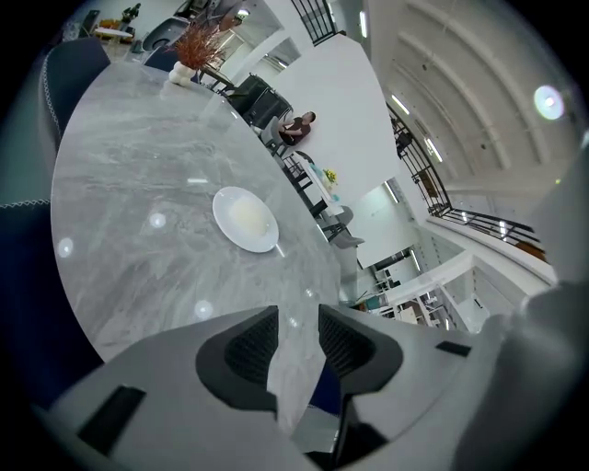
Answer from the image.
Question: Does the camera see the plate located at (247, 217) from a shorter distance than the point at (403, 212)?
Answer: Yes.

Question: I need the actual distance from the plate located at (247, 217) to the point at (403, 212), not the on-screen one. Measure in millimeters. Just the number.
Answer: 5728

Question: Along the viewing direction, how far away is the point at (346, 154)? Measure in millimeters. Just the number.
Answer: 2596

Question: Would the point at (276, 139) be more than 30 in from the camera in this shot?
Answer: Yes.

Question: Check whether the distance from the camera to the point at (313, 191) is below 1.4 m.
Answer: No.

